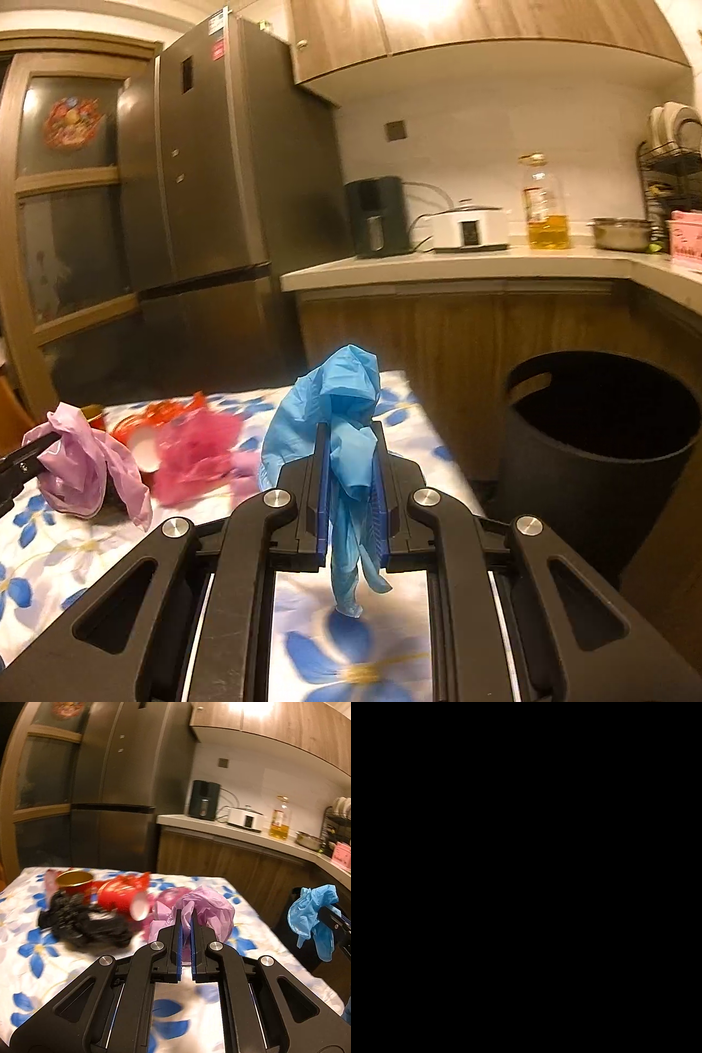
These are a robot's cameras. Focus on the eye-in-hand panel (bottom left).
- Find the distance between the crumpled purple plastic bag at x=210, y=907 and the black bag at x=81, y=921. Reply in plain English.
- Straight-line distance, the crumpled purple plastic bag at x=210, y=907 to the black bag at x=81, y=921: 18.0 cm.
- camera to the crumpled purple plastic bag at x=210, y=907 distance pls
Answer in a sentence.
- Looking through the camera, the crumpled purple plastic bag at x=210, y=907 is about 12.7 cm away.
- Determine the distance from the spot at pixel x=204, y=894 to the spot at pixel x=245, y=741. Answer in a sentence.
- The vector from the spot at pixel x=204, y=894 to the spot at pixel x=245, y=741 has a length of 139.4 cm.
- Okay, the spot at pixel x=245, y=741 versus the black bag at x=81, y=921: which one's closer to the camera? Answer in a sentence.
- Weighing the spot at pixel x=245, y=741 against the black bag at x=81, y=921 for camera distance, the nearer is the black bag at x=81, y=921.
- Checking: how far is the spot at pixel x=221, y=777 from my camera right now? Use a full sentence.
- The distance between the camera and the spot at pixel x=221, y=777 comes out to 120.2 cm.
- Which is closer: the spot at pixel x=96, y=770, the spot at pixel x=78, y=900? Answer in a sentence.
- Of the spot at pixel x=96, y=770 and the spot at pixel x=78, y=900, the one in front from the camera's view is the spot at pixel x=78, y=900.
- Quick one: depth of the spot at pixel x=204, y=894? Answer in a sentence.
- The range from the camera to the spot at pixel x=204, y=894 is 13.1 cm.
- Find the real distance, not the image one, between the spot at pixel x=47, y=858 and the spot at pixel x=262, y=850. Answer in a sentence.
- The vector from the spot at pixel x=47, y=858 to the spot at pixel x=262, y=850 has a length of 151.1 cm.
